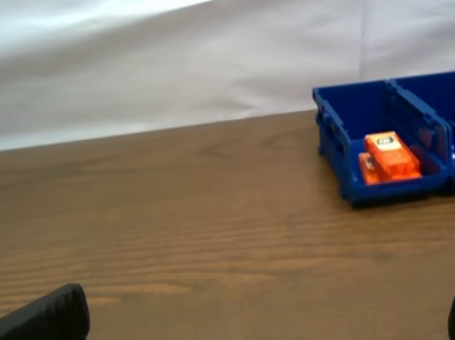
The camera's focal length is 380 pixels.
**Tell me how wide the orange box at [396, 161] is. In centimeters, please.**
Roughly 4.1 centimeters

